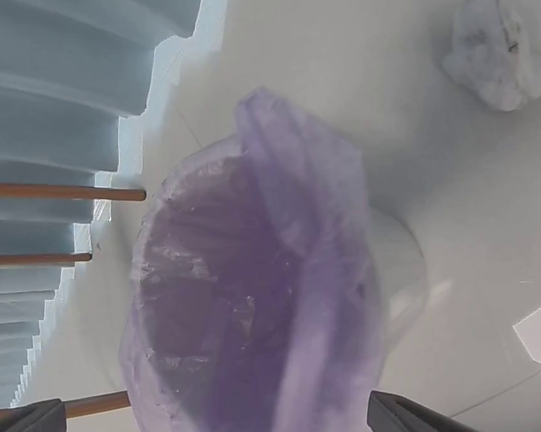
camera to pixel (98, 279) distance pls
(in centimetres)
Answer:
82.9 cm
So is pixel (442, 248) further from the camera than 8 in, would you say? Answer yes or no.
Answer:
Yes
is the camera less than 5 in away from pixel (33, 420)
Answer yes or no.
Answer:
Yes
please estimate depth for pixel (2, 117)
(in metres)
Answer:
0.516 m
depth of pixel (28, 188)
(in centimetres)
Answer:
49.8 cm
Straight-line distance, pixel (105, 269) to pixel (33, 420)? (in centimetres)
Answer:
84.0 cm
